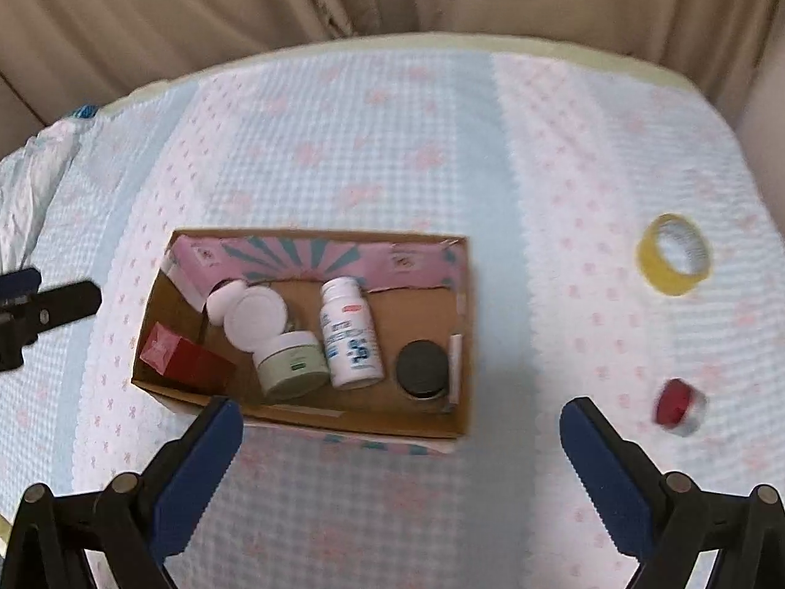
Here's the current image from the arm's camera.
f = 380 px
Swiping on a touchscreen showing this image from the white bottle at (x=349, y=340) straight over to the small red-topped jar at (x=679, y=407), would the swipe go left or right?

Right.

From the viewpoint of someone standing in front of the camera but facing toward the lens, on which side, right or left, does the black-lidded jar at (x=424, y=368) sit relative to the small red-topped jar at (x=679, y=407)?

Right.

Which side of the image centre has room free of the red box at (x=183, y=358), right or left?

Right.

